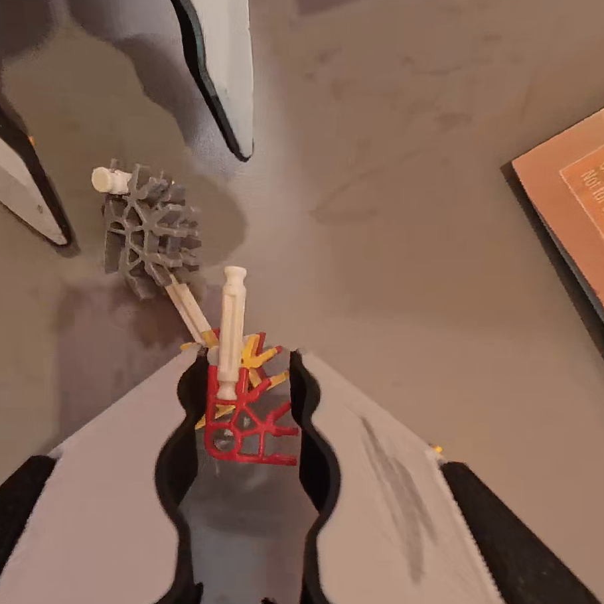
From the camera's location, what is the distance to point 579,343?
0.184 metres

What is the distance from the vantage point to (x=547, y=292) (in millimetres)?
187

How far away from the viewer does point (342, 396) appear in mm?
113

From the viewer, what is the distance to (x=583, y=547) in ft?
0.550

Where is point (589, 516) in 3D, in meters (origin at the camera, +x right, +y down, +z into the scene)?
(0.092, 0.071, 0.170)

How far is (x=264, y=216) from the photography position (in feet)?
0.593

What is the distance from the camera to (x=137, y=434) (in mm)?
95

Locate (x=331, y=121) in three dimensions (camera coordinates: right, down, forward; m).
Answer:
(0.008, -0.055, 0.191)

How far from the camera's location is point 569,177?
0.189 m

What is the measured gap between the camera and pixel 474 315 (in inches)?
7.15

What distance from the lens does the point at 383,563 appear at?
0.071 meters

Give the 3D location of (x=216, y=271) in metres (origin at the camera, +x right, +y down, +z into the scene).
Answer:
(-0.028, -0.008, 0.174)
